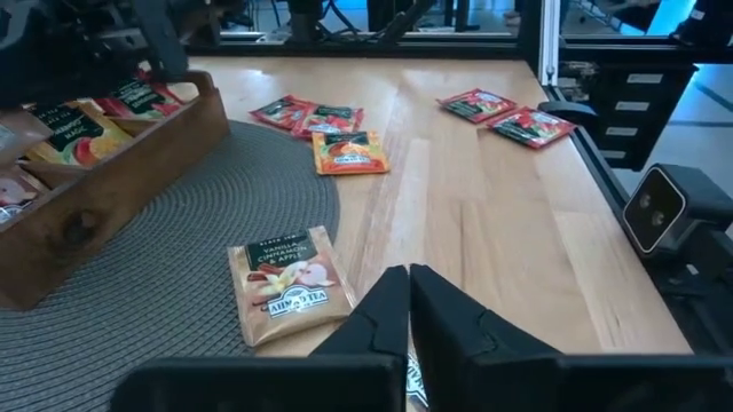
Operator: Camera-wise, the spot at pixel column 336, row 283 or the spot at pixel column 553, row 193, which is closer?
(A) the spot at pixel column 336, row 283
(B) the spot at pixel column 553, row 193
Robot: A
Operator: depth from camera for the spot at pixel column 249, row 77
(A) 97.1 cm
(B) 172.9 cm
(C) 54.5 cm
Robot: C
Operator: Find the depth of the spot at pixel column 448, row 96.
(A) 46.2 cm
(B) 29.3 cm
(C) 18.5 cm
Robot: A
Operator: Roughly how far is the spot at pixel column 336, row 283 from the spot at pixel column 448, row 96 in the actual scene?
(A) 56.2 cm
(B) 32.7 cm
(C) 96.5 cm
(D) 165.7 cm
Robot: B
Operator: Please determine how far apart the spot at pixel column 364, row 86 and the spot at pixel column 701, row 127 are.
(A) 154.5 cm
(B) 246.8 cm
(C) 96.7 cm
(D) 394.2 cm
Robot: B
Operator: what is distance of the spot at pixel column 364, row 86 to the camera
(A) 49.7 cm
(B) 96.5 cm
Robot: A
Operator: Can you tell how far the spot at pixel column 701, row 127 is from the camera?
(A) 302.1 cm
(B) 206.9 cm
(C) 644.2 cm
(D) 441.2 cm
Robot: B
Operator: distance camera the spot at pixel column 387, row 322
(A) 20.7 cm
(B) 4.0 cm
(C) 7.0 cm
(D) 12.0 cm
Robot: C
